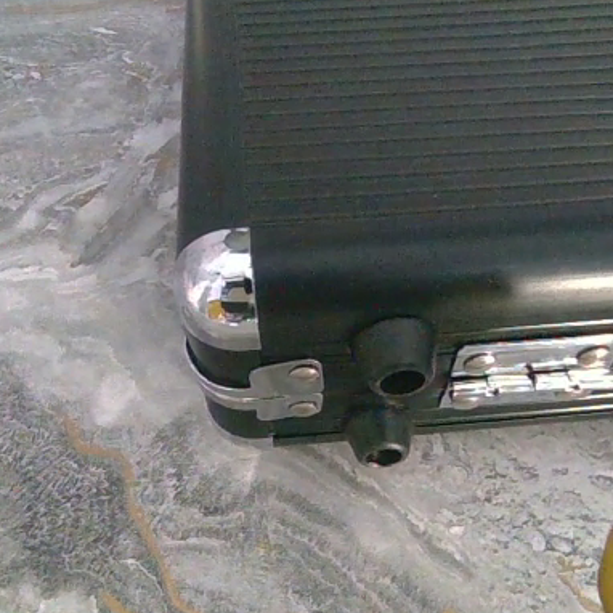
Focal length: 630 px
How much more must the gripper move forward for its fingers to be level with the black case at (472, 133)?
2.2 in forward.

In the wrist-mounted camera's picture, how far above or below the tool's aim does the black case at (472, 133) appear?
Approximately 2.1 in up.

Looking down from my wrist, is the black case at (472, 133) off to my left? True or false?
False.

